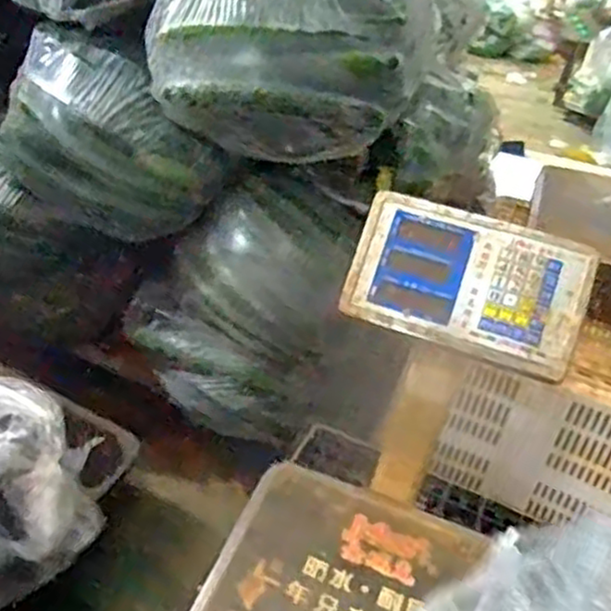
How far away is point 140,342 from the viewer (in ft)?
3.599

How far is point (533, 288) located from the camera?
770 mm

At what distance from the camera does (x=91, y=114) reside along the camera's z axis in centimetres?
98.5

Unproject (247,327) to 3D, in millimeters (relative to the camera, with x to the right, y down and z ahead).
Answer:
(-85, 32, 1046)

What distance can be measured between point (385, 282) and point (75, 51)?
586 millimetres

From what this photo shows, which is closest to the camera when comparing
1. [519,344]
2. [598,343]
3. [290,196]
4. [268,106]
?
[519,344]

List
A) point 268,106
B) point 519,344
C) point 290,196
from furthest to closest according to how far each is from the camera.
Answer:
1. point 290,196
2. point 268,106
3. point 519,344

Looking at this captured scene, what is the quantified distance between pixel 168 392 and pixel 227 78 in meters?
0.498

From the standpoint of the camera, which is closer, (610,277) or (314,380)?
(314,380)

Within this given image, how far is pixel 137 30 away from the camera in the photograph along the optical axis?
3.222 ft

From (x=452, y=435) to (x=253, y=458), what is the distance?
0.987ft

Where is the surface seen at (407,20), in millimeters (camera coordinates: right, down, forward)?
(134, -374, 937)

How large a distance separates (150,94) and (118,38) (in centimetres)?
9.0

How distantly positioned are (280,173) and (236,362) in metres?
0.287

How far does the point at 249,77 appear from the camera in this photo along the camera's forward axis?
88.1 centimetres

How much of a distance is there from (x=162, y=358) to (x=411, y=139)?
1.633ft

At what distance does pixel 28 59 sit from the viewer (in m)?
1.025

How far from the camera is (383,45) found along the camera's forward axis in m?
0.902

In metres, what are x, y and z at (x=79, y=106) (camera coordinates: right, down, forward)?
(-0.322, -0.283, 0.989)

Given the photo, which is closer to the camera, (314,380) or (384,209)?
(384,209)

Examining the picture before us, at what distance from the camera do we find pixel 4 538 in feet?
2.421

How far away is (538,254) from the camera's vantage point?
0.777 m

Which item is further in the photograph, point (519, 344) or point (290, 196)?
point (290, 196)
